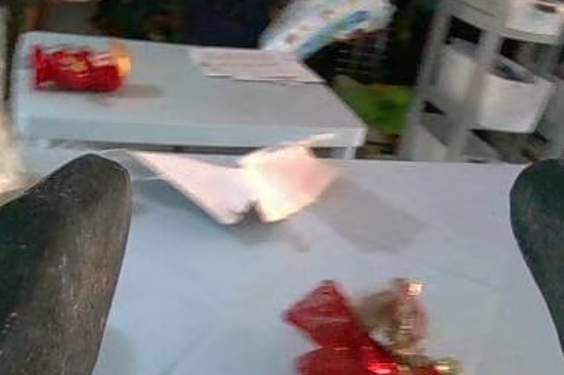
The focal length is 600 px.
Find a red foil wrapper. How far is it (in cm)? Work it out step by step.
Pixel: (63, 68)
Opposite edges: (33, 71), (130, 67)
Size in the image = √((130 - 33)² + (71 - 67)²) = 97 px
Actual size ≈ 17.4 cm
Depth = focal length · actual size / size in the image = 600 · 17.4 / 97 = 107.6 cm
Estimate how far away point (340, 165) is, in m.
0.47
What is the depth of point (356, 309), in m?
0.25
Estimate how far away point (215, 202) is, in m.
0.34
